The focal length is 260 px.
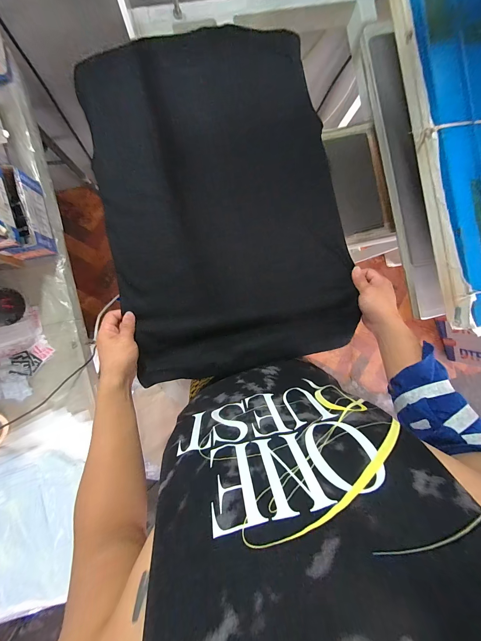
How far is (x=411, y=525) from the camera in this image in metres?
0.17

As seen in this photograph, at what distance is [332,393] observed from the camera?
1.133ft

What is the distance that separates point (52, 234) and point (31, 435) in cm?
45.5

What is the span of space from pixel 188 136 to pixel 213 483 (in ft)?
1.74

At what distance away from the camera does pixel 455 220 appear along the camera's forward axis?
0.40 metres

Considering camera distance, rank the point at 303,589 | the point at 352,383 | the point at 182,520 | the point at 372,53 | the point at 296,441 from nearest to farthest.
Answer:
the point at 303,589, the point at 182,520, the point at 296,441, the point at 372,53, the point at 352,383

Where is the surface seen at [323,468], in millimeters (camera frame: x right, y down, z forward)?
(71, 128, 222)

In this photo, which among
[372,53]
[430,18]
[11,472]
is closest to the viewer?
[430,18]

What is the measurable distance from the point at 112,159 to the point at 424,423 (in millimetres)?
628

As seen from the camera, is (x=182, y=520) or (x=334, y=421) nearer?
(x=182, y=520)

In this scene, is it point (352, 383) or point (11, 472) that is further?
point (352, 383)

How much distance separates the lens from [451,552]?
15.4 cm

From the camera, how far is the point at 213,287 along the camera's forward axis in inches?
19.41

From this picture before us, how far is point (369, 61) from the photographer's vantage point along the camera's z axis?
1.683 ft

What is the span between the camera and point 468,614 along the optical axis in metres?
0.13

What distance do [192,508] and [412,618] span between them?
0.15 metres

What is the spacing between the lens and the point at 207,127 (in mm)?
462

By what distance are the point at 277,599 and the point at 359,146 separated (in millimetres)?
791

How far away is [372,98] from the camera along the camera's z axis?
0.53m

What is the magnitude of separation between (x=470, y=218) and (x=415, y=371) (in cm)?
25.0

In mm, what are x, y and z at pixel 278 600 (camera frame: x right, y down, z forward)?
(22, 163, 149)

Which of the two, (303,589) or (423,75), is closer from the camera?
(303,589)

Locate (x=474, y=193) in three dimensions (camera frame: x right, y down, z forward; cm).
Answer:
(35.4, -19.2, 39.0)
